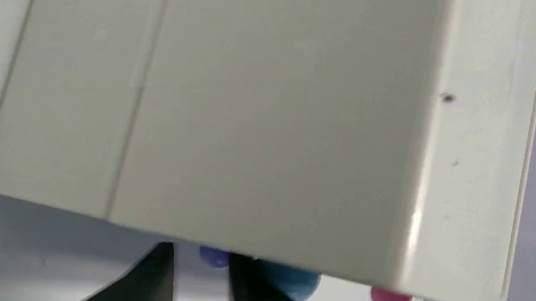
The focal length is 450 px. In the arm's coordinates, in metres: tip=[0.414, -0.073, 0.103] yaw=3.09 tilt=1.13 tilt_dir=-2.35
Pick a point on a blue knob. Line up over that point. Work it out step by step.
Blue knob: pixel (297, 282)
Where the gripper would land: (200, 253)
Offset right in the image ≈ -0.001 m
Offset up in the image ≈ -0.002 m
Image right, in the arm's axes = (cos(yaw), sin(yaw)) = (cos(3.09), sin(3.09)) = (-0.999, 0.052)
Image up, in the arm's axes = (-sin(yaw), cos(yaw)) = (-0.052, -0.999)
Move = offset right · image right + offset up · image up = -0.001 · (-0.999, 0.052) + (-0.002) · (-0.052, -0.999) = (0.001, 0.002) m
Goal = tip + move = (0.414, -0.073) + (0.001, 0.002) = (0.415, -0.071) m
Distance to move = √(0.001² + 0.002²) = 0.002 m
Already lined up (within 0.02 m)? 0.002 < 0.02, so yes
